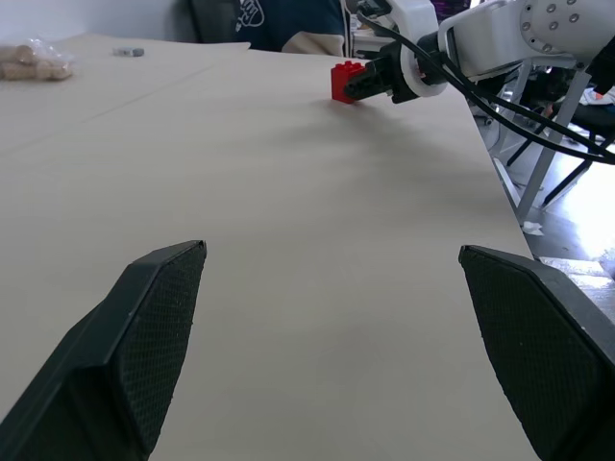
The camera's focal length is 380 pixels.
Of the spot at pixel (391, 75) and the spot at pixel (49, 369), the shallower in depth is the spot at pixel (49, 369).
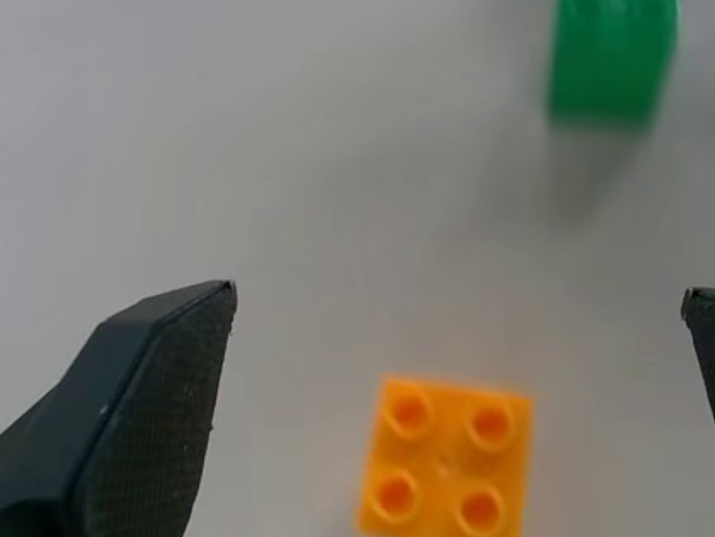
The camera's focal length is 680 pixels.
Of the orange cube located at (446, 469) and the spot at pixel (106, 391), the shallower in depth is the spot at pixel (106, 391).
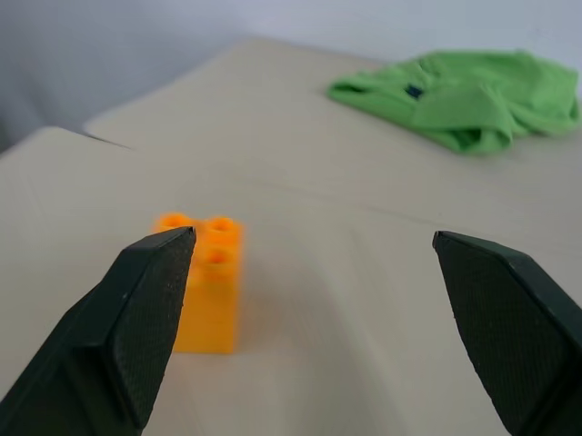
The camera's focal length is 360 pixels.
Of the spot at pixel (505, 91) and the orange-yellow cube located at (207, 282), the shallower in depth is the orange-yellow cube located at (207, 282).
